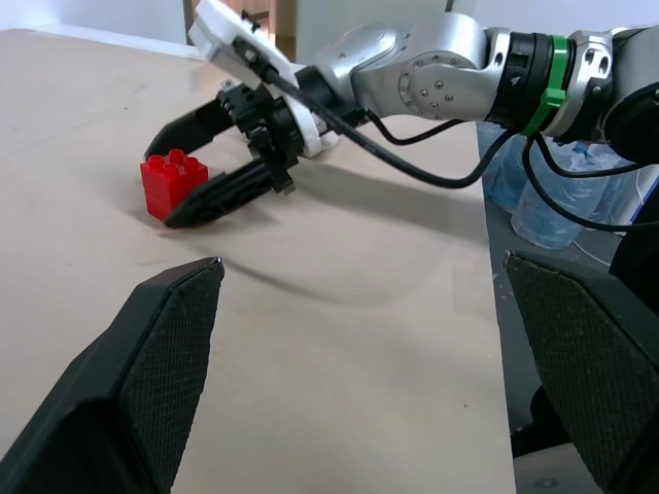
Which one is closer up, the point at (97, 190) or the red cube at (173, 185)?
The red cube at (173, 185).
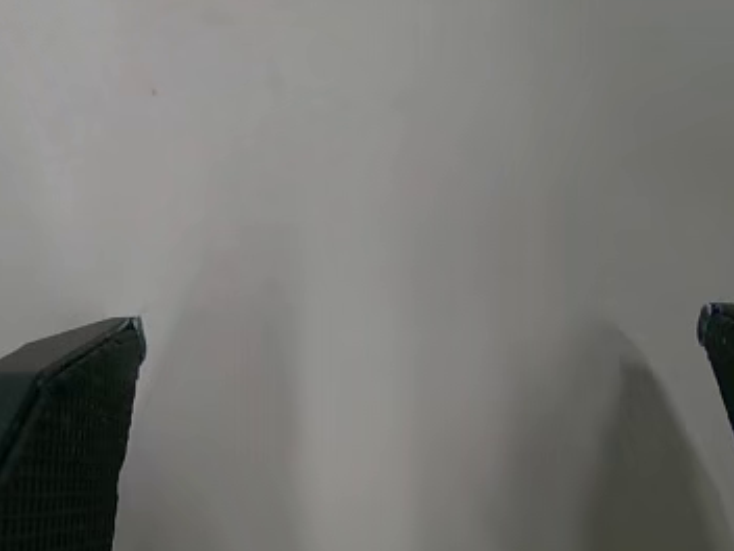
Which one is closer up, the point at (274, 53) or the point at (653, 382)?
The point at (653, 382).
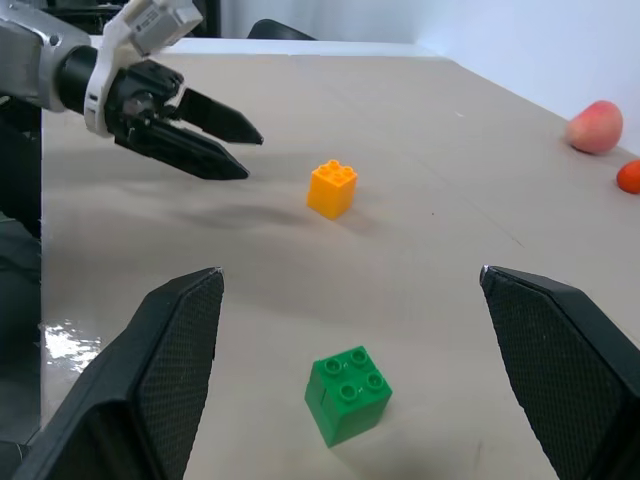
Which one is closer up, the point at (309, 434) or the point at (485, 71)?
The point at (309, 434).
